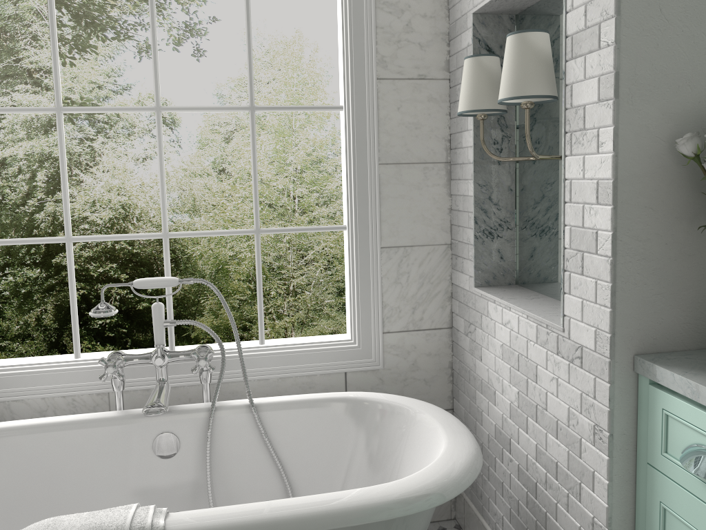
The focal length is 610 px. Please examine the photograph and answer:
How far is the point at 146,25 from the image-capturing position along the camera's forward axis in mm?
7192

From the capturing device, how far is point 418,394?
2.80 m

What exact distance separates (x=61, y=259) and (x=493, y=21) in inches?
252

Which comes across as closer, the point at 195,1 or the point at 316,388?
the point at 316,388

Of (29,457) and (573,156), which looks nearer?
(573,156)

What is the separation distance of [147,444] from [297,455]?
1.87ft

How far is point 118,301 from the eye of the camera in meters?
7.43

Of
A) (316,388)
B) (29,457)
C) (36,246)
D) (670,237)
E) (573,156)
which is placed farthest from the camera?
(36,246)

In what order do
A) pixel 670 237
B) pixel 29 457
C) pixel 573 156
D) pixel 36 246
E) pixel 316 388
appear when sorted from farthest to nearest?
pixel 36 246 > pixel 316 388 > pixel 29 457 > pixel 573 156 > pixel 670 237

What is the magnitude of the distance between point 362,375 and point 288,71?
219 inches

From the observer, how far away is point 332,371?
271cm

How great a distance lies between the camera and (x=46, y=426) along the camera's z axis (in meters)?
2.24

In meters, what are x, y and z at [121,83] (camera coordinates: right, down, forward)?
(-2.73, -1.83, 7.20)

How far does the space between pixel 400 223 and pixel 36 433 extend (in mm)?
1643

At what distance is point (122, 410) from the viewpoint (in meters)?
2.35

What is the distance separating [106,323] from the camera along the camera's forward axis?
7.42m

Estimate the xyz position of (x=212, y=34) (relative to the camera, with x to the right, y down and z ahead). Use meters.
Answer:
(-1.69, -2.46, 7.33)

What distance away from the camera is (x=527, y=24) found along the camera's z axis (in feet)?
7.69

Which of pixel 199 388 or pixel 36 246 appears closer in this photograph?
pixel 199 388

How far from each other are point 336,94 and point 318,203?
1.39 metres

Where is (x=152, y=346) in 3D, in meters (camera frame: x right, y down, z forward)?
(-2.48, 1.32, 7.55)

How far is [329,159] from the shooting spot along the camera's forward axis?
7733mm

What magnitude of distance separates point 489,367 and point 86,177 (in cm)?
620
